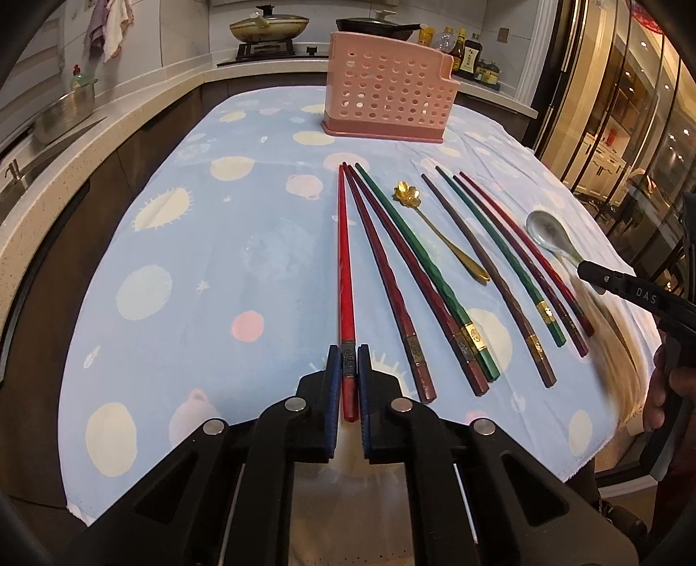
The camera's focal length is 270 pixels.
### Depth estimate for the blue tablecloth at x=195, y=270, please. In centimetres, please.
16.3 centimetres.

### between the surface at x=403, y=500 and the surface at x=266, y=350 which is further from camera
The surface at x=266, y=350.

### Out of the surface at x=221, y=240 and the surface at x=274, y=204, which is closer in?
The surface at x=221, y=240.

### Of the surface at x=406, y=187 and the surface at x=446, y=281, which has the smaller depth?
The surface at x=446, y=281.

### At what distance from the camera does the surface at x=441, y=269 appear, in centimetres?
18.8 centimetres.

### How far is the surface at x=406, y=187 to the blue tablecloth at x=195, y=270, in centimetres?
19.2 centimetres.

